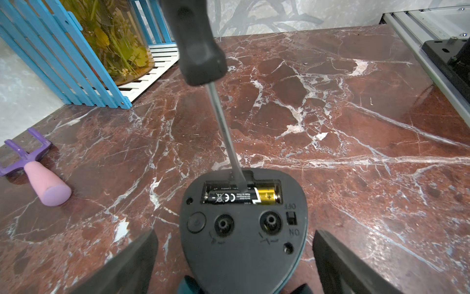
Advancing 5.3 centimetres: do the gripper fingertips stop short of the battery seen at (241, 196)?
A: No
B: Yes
A
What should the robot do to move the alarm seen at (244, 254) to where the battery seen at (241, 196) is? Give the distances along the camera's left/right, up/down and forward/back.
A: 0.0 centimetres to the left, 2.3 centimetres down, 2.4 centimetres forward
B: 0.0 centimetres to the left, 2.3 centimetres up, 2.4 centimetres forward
B
